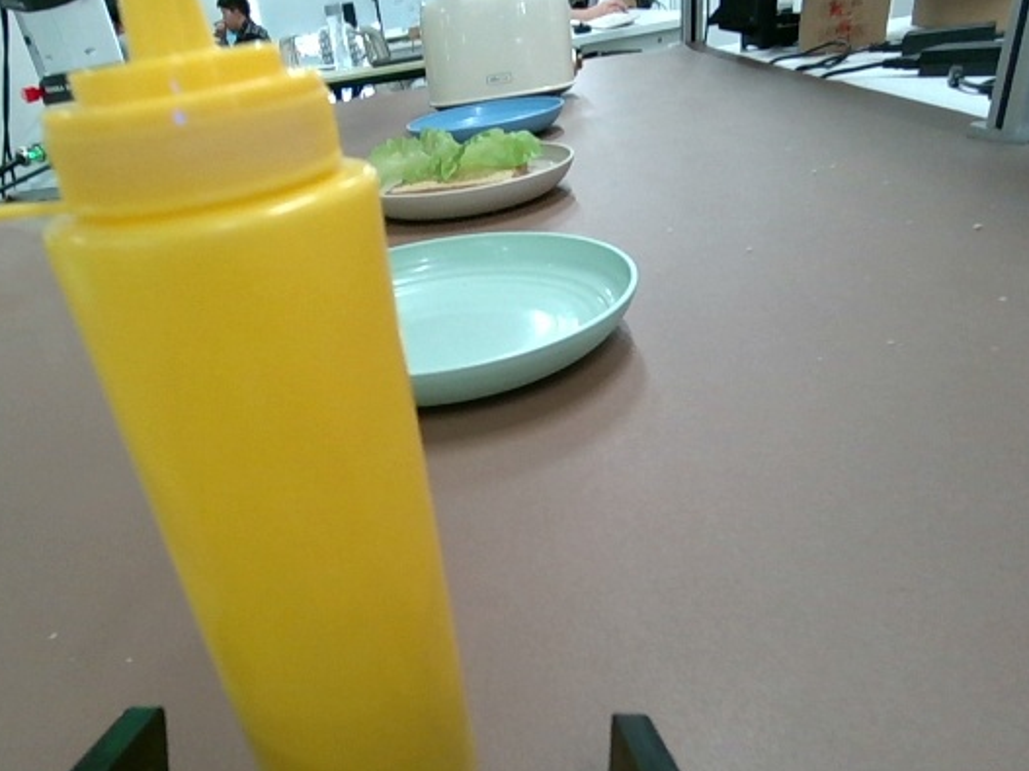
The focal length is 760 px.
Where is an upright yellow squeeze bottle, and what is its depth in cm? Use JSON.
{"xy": [276, 451], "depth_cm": 9.9}
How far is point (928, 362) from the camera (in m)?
0.30
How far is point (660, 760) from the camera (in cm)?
12.7
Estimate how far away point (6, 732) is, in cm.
20.5
